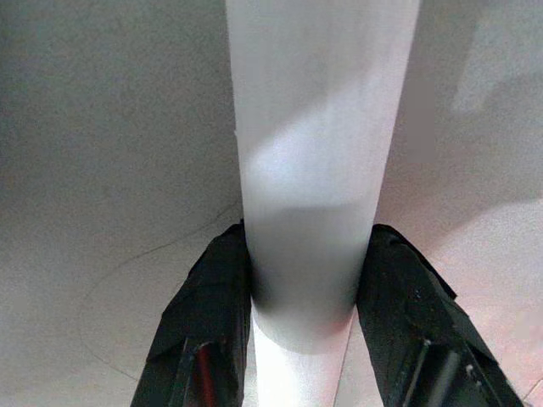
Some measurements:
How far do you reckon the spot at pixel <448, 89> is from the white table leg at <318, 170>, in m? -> 0.039 m
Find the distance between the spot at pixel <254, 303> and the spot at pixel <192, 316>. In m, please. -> 0.029 m
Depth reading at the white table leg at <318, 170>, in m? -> 0.061 m
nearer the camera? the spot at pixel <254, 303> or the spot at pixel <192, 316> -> the spot at pixel <192, 316>
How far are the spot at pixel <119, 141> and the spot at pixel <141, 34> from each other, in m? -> 0.025 m
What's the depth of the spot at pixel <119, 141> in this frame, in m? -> 0.082 m
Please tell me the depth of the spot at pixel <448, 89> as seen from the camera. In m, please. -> 0.076 m
